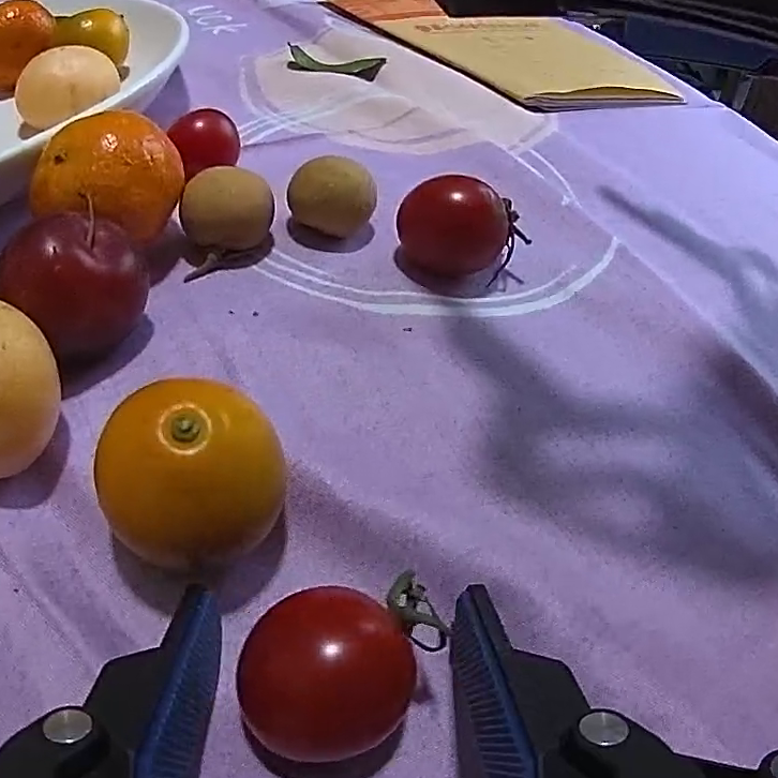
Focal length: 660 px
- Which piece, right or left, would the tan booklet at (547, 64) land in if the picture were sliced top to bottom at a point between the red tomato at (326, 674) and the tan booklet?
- right
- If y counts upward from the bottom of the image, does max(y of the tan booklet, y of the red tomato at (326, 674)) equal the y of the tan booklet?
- yes
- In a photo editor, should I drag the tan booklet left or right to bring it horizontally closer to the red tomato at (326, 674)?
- left
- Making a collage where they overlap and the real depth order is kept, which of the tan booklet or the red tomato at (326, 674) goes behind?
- the tan booklet
